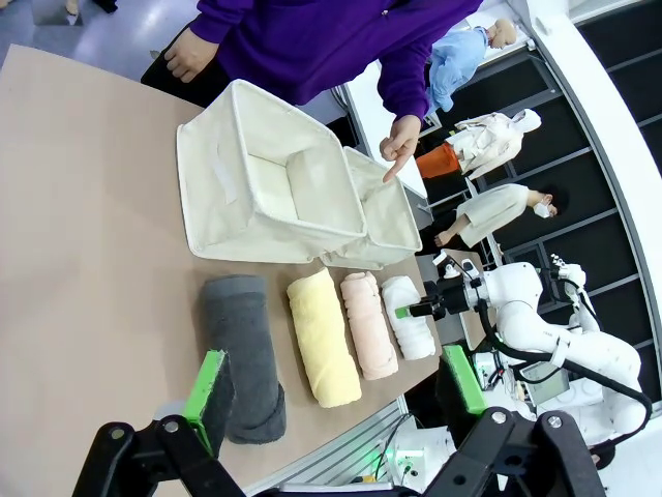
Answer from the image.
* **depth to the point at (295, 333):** 0.6 m
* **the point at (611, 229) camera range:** 3.2 m
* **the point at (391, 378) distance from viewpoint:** 0.8 m
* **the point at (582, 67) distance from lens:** 3.2 m
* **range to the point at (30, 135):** 0.3 m
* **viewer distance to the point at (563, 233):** 3.6 m
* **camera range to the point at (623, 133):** 3.0 m
